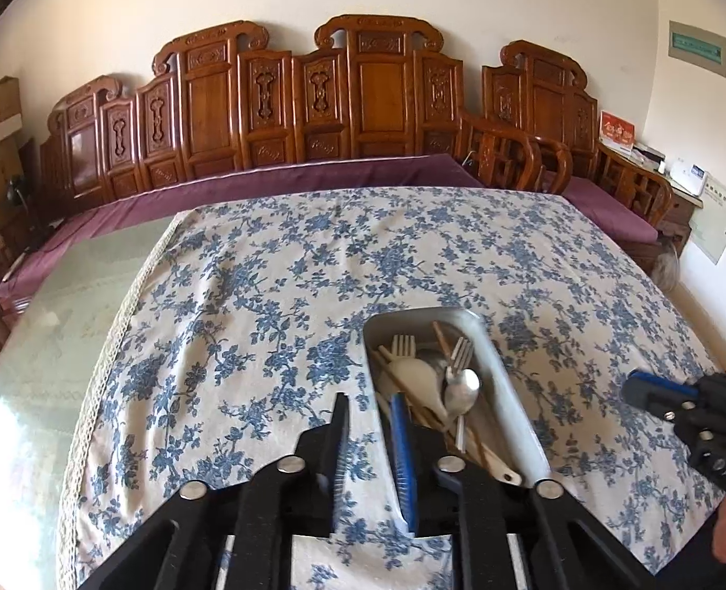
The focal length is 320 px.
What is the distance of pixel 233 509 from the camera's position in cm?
6.5

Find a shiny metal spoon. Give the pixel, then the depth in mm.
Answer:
(462,385), 276 mm

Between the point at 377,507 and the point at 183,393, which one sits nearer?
the point at 377,507

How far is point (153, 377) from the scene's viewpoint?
0.315 m

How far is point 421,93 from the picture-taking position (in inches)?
44.85

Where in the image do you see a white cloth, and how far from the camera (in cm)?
(267,290), 43.0 cm

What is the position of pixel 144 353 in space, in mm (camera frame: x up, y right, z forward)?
(-69, -281, 341)

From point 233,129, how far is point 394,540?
4.545ft

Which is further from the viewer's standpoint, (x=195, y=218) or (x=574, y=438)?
(x=195, y=218)

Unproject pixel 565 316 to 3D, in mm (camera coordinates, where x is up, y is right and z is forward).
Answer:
(-26, 288, 394)

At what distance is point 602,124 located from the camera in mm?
1206

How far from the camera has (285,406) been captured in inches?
11.71

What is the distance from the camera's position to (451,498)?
0.223 feet

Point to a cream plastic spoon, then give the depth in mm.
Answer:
(416, 375), 293 mm

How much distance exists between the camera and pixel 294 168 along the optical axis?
1140mm

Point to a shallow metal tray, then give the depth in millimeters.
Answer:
(497, 395), 278 millimeters

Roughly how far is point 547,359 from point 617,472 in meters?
0.166

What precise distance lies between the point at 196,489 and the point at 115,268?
62.6cm

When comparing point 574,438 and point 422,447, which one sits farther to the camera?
point 574,438

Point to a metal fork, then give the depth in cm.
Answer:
(460, 354), 32.0 cm

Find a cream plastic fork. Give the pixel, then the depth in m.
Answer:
[403, 344], 0.336 m

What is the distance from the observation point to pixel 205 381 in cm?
31.6

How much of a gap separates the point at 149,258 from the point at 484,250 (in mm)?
599
